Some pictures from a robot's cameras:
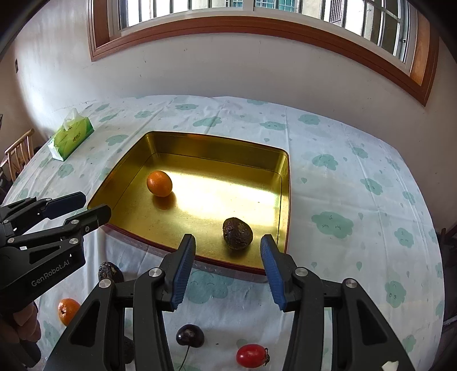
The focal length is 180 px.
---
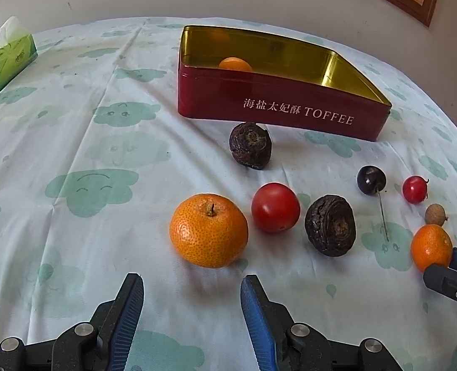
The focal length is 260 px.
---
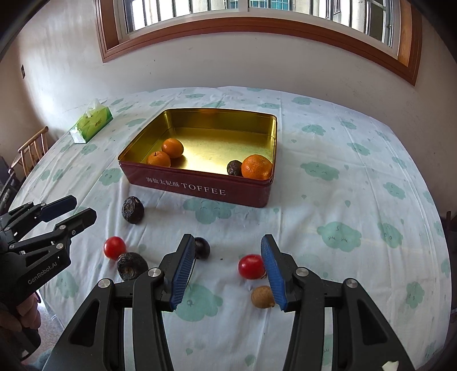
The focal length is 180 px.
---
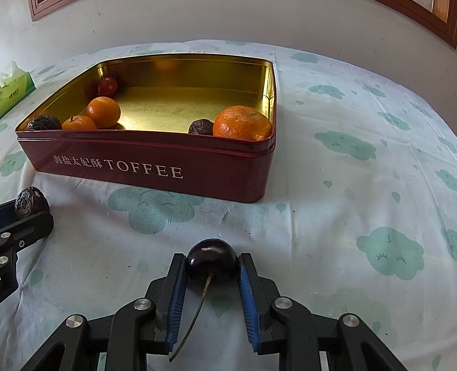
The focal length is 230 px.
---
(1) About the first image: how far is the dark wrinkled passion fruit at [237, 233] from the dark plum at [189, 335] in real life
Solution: 4.6 inches
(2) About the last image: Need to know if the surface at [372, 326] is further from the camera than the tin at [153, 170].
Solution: nope
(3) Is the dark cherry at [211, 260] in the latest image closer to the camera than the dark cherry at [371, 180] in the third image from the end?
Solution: yep
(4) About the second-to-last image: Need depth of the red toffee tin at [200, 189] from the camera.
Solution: 9.1 inches
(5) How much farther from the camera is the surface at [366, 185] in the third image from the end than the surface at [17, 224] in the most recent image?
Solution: 3.9 inches
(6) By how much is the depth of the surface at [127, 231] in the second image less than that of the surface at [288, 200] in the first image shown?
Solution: 1.4 inches
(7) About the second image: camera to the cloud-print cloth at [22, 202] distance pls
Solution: 5.7 inches
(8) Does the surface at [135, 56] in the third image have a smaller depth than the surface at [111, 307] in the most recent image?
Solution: nope
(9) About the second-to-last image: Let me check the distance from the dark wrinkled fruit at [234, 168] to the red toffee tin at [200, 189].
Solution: 2.2 inches
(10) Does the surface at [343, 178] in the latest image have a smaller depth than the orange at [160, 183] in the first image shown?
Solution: yep
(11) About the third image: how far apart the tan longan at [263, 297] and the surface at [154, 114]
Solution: 19.9 inches
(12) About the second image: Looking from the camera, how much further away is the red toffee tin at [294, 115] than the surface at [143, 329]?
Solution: 5.2 inches
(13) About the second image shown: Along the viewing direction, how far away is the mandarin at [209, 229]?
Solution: 4.8 inches
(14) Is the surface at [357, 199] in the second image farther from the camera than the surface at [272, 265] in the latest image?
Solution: yep
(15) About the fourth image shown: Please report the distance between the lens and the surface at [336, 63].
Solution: 16.9 inches
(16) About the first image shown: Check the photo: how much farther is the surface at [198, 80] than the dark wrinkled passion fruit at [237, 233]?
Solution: 14.7 inches
